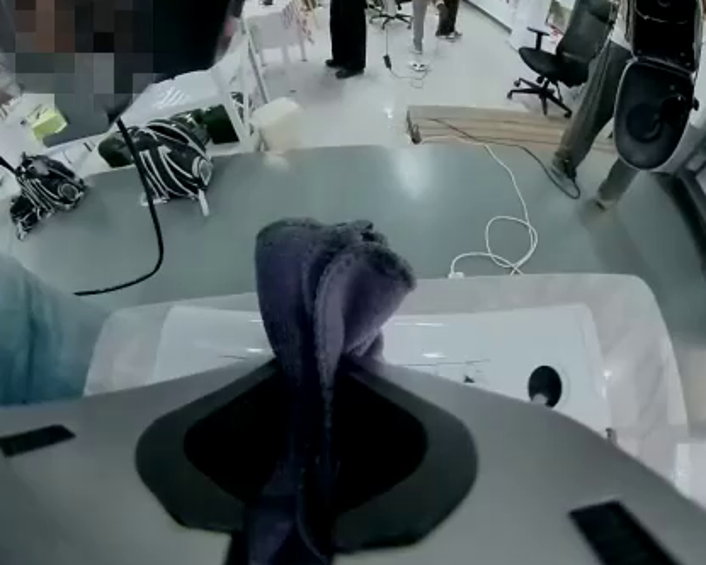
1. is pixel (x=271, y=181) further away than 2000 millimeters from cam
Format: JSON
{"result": false}
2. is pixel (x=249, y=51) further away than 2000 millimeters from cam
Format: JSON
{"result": false}
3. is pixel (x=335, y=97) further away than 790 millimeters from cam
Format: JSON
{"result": true}
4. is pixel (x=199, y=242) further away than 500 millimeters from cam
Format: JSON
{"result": true}
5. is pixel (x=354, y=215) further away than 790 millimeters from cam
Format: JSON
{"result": true}
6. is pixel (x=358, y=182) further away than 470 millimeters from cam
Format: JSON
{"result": true}
